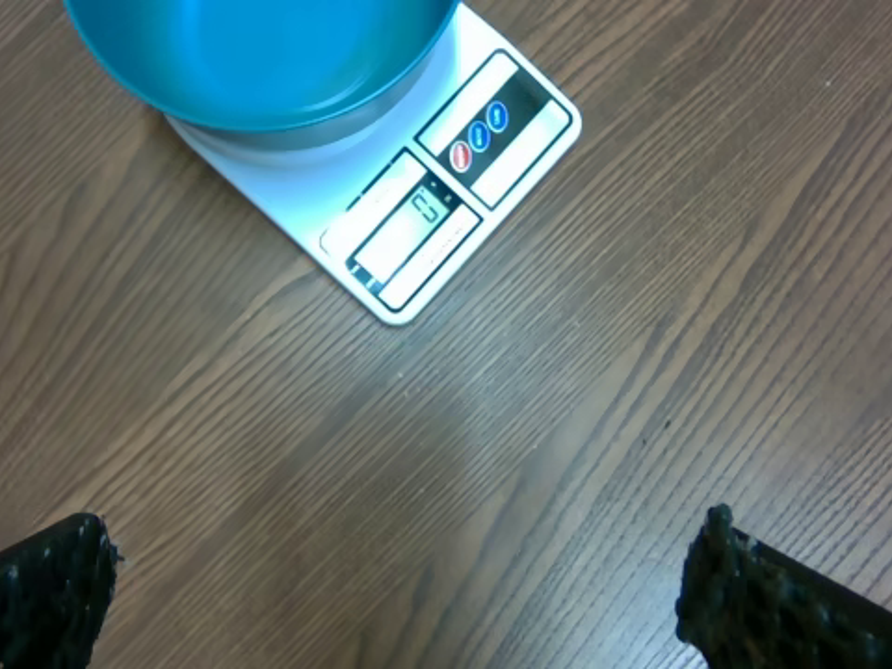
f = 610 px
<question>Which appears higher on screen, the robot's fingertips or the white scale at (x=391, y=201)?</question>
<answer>the white scale at (x=391, y=201)</answer>
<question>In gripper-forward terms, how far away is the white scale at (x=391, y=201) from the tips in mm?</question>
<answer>~239 mm</answer>
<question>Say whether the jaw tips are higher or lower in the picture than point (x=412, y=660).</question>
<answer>higher</answer>
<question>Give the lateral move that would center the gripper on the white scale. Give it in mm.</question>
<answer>9 mm left</answer>
